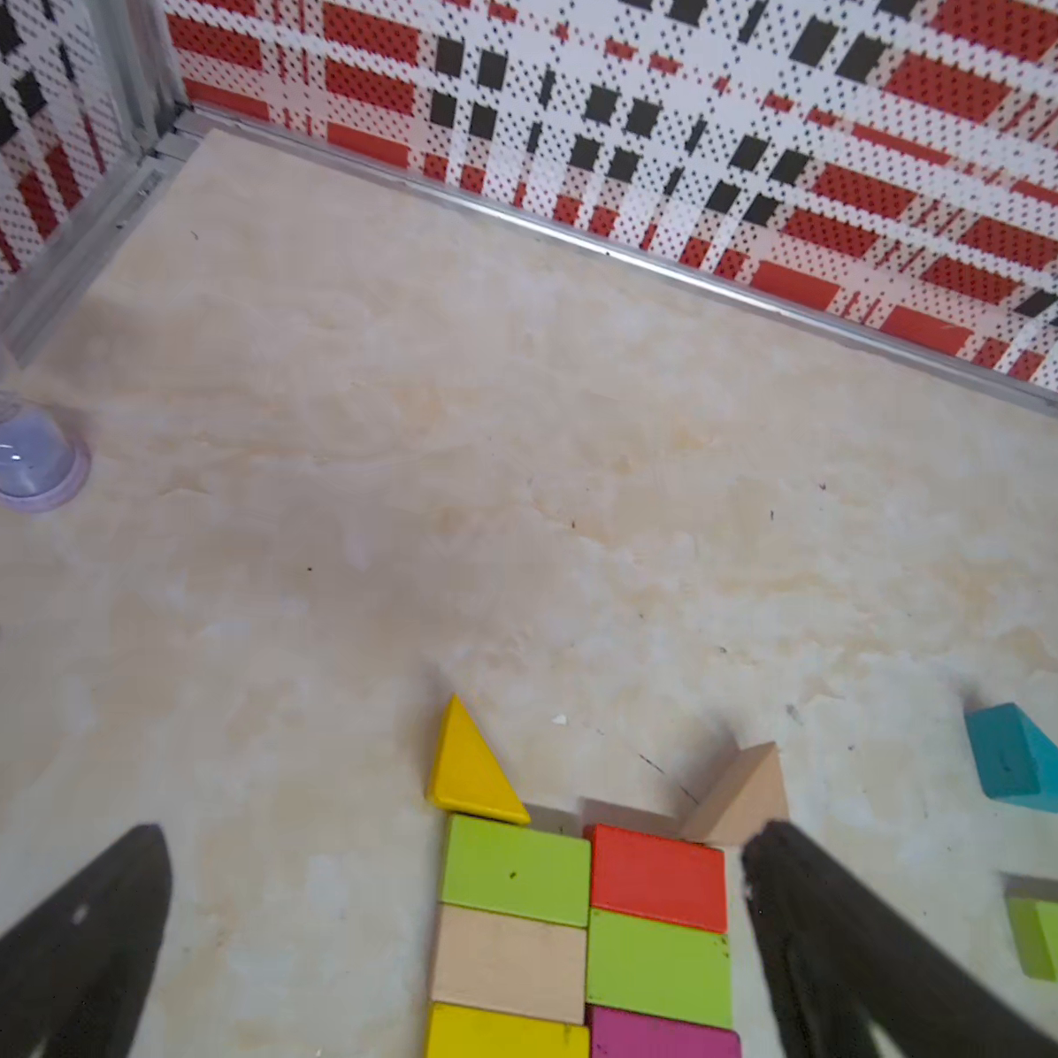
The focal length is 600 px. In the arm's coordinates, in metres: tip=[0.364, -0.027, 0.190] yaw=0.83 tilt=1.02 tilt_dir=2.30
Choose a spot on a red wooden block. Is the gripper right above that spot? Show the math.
Red wooden block: at (657, 878)
Going straight down, the gripper lands at: (385, 885)
Gap right in the image ~ 0.113 m
Gap up in the image ~ 0.003 m
Image right, in the arm's axes = (cos(yaw), sin(yaw)) = (cos(0.83), sin(0.83)) = (0.675, 0.738)
Image up, in the arm's axes = (-sin(yaw), cos(yaw)) = (-0.738, 0.675)
Move = gap right * image right + gap up * image up = 0.113 * (0.675, 0.738) + 0.003 * (-0.738, 0.675) = (0.074, 0.085) m
Target = tip + move = (0.364, -0.027) + (0.074, 0.085) = (0.438, 0.058) m
Distance to move = sqrt(0.074**2 + 0.085**2) = 0.113 m
Lined up (within 0.02 m)? 0.113 >= 0.02, so no
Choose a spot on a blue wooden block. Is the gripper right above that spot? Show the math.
Blue wooden block: at (1029, 776)
Going straight down, the gripper lands at: (385, 885)
Gap right in the image ~ 0.305 m
Gap up in the image ~ 0.043 m
Image right, in the arm's axes = (cos(yaw), sin(yaw)) = (cos(0.83), sin(0.83)) = (0.675, 0.738)
Image up, in the arm's axes = (-sin(yaw), cos(yaw)) = (-0.738, 0.675)
Move = gap right * image right + gap up * image up = 0.305 * (0.675, 0.738) + 0.043 * (-0.738, 0.675) = (0.174, 0.254) m
Target = tip + move = (0.364, -0.027) + (0.174, 0.254) = (0.538, 0.227) m
Distance to move = sqrt(0.174**2 + 0.254**2) = 0.308 m
Lined up (within 0.02 m)? 0.308 >= 0.02, so no
